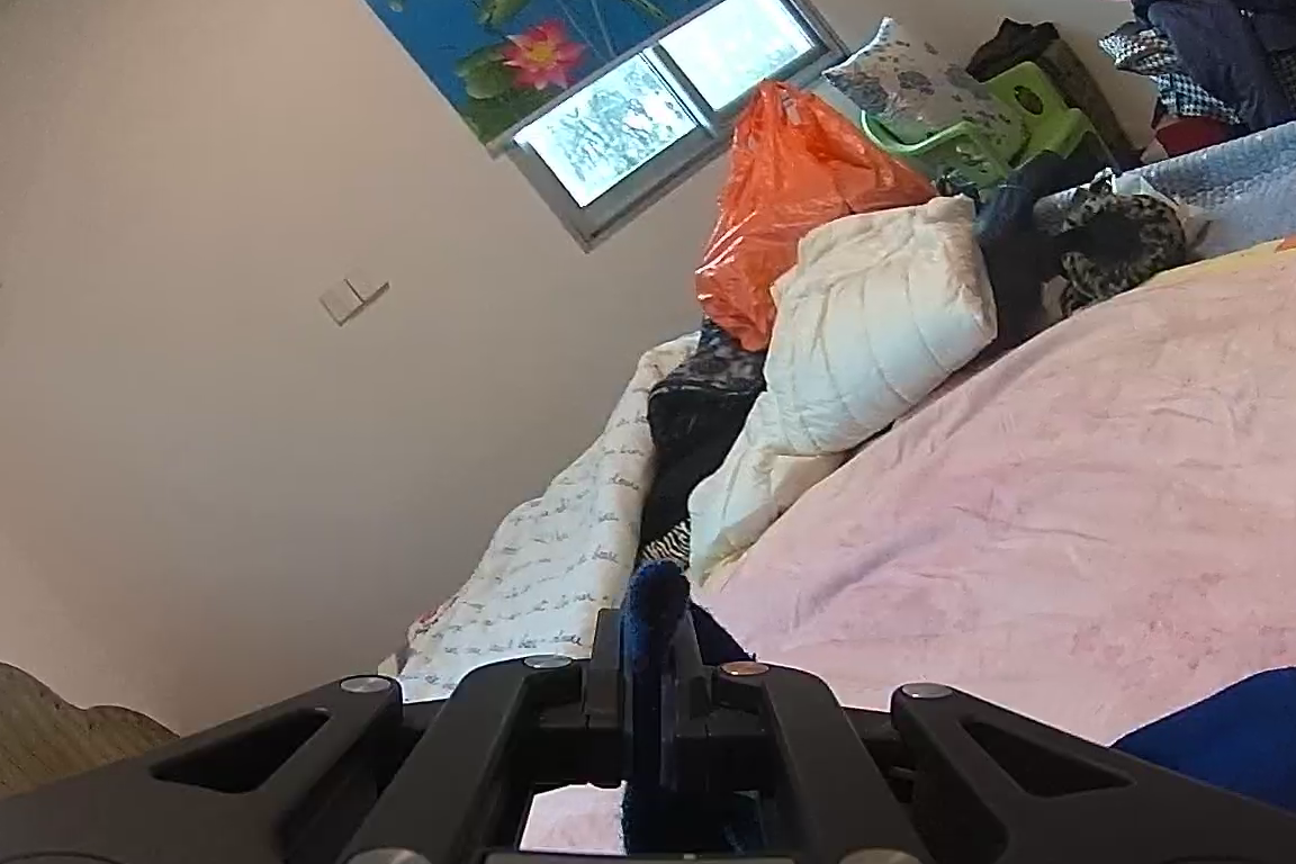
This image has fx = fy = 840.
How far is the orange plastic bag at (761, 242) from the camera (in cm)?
126.7
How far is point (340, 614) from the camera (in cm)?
214.3
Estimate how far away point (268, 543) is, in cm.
209.6
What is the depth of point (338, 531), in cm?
214.4
